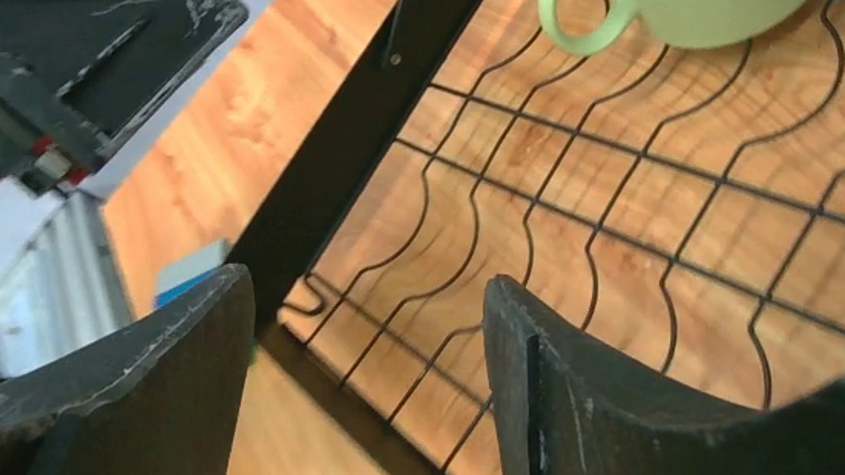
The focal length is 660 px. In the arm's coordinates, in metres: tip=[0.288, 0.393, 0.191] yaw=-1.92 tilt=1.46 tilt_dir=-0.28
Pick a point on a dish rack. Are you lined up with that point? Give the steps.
Dish rack: pixel (762, 203)
Where the gripper would land if lowered straight down: (606, 418)
Gap right in the image ≈ 0.074 m
Gap up in the image ≈ 0.069 m
Image right, in the arm's axes = (cos(yaw), sin(yaw)) = (cos(-1.92), sin(-1.92)) = (-0.342, -0.940)
Image up, in the arm's axes = (-sin(yaw), cos(yaw)) = (0.940, -0.342)
Move = gap right × image right + gap up × image up = 0.074 × (-0.342, -0.940) + 0.069 × (0.940, -0.342) = (0.040, -0.093) m
New position = tip + move = (0.288, 0.393) + (0.040, -0.093) = (0.328, 0.300) m
Length of the move = √(0.040² + (-0.093)²) = 0.101 m
Lined up (within 0.02 m)? 0.101 ≥ 0.02, so no
